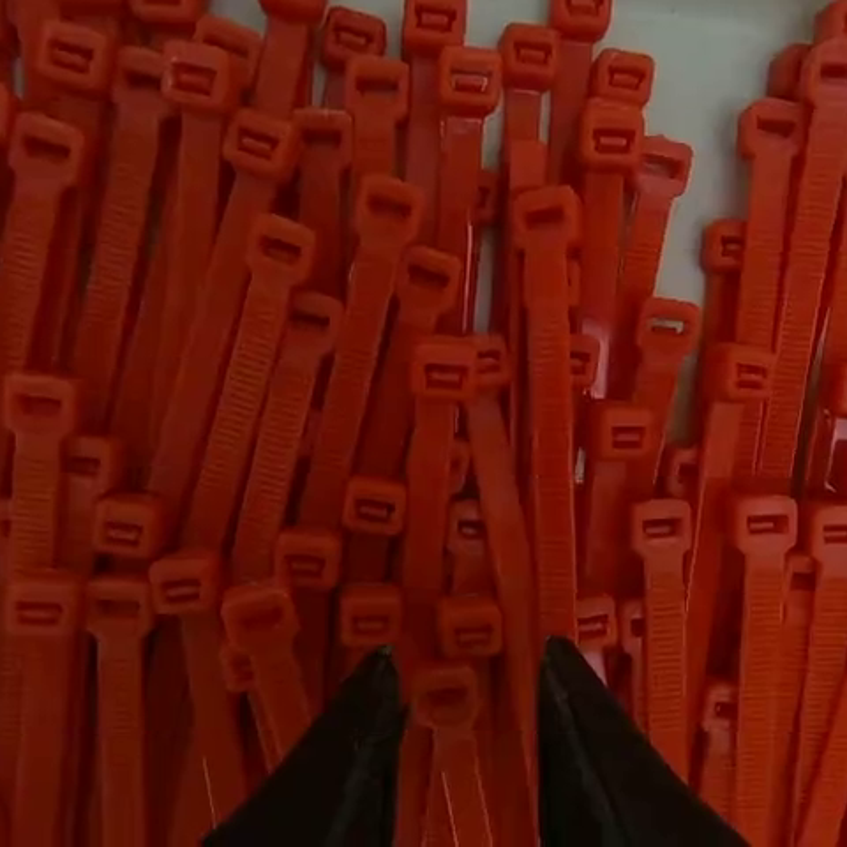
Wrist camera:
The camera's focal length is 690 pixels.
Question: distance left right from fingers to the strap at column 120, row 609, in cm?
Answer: 5.0 centimeters to the left

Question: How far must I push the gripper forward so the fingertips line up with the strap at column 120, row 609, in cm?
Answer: 0.7 centimeters

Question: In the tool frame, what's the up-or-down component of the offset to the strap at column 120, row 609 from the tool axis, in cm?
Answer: 0.6 centimeters up

